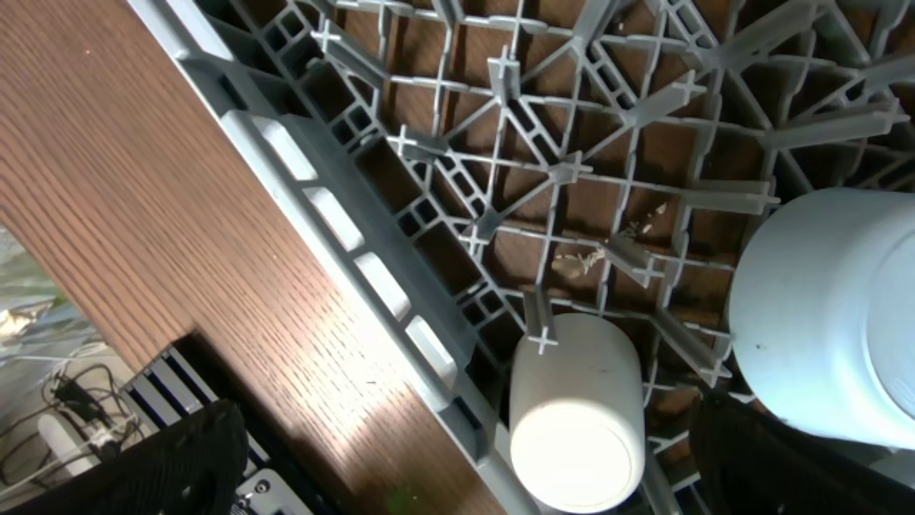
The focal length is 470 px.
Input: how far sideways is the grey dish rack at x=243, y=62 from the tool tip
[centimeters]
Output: 12 left
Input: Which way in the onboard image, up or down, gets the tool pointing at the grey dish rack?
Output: up
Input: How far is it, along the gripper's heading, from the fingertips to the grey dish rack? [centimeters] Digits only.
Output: 20
